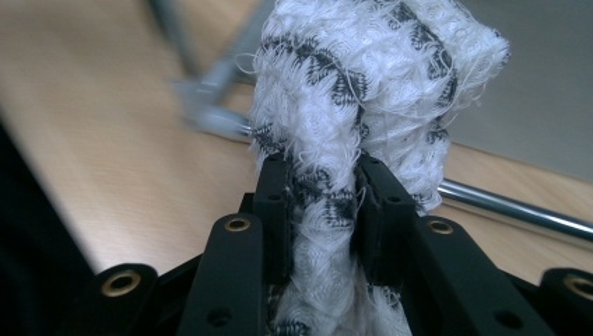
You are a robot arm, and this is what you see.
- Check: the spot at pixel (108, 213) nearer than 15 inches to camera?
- Yes.
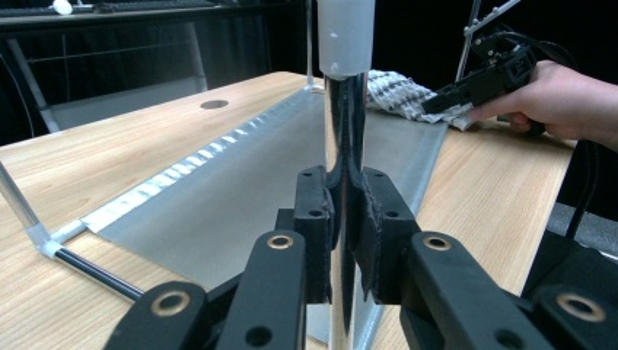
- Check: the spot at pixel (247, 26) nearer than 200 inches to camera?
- Yes.
